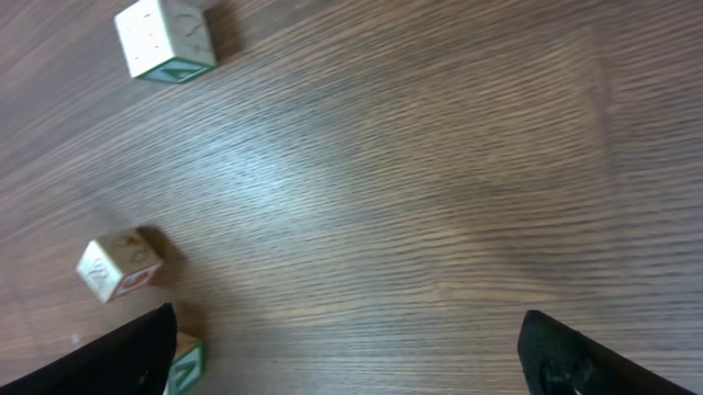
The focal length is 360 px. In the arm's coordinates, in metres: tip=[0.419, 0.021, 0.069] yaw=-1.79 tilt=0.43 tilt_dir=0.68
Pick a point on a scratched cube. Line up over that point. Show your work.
Scratched cube: pixel (121, 262)
Spot straight below the gripper: (405, 244)
Error right in the picture ≈ -0.165 m
Error up in the picture ≈ -0.024 m
Picture right, in the arm's axes = (cos(yaw), sin(yaw)) = (cos(-1.79), sin(-1.79)) = (-0.217, -0.976)
Picture up, in the arm's axes = (-sin(yaw), cos(yaw)) = (0.976, -0.217)
Move = error right × picture right + error up × picture up = -0.165 × (-0.217, -0.976) + (-0.024) × (0.976, -0.217) = (0.012, 0.166) m
New position = tip + move = (0.419, 0.021) + (0.012, 0.166) = (0.431, 0.187) m
Length of the move = √(0.012² + 0.166²) = 0.166 m
Lined up to begin with (within 0.02 m)? 0.166 ≥ 0.02, so no
